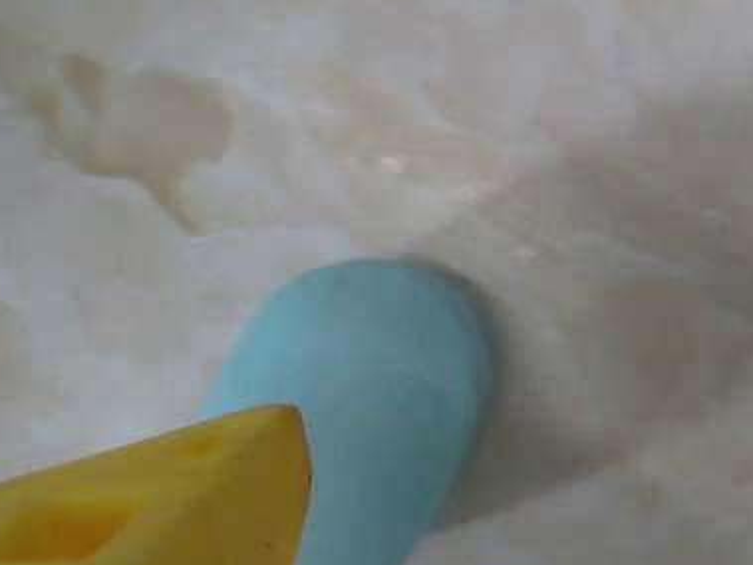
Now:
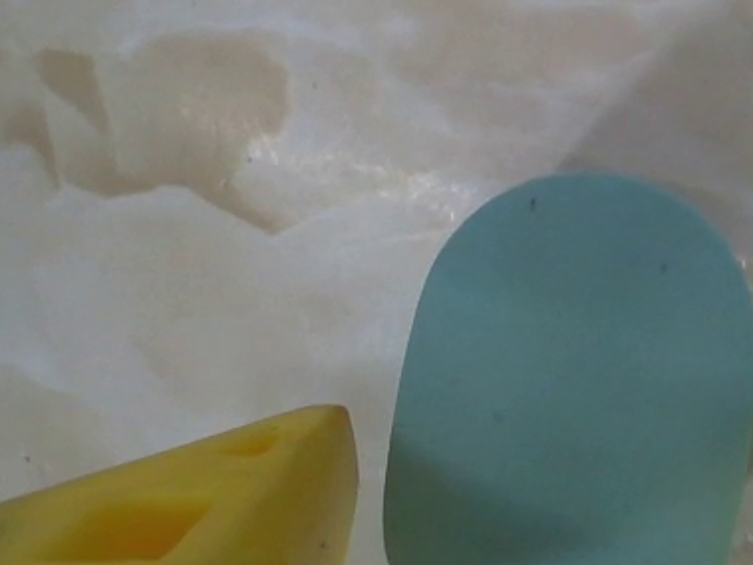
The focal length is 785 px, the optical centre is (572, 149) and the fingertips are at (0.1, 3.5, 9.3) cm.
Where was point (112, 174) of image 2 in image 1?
[91, 157]
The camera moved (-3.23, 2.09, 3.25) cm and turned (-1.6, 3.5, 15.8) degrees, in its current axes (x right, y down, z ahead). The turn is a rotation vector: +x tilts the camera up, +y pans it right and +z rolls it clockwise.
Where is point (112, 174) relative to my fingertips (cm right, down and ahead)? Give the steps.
Match in image 1: (91, 157)
Lens distortion: small
Without the rotation = (91, 157) rotated by (1.6, -3.5, -15.8) degrees = (43, 278)
Disparity in y = 278 − 174 = 104 px
Pixels from centre = 278 − 149 = 129 px
Depth = (focal length × move down − pixels from centre × move ahead) ÷ disparity = (785 × 2.09 − 129 × 3.25) ÷ 104 = (1640.65 − 419.25) ÷ 104 = 1221.4 ÷ 104 = 11.7 cm
Right of the camera = (x − centre x) × depth ÷ focal length = (112 − 572) × 11.7 ÷ 785 = -6.9 cm
Down from the camera = (y − centre y) × depth ÷ focal length = (174 − 149) × 11.7 ÷ 785 = 0.4 cm
Offset = (right, down, depth) − fingertips = (-6.9, 0.4, 11.7) − (0.1, 3.5, 9.3) = (-7.0, -3.1, 2.4) cm
Between the fingers? no
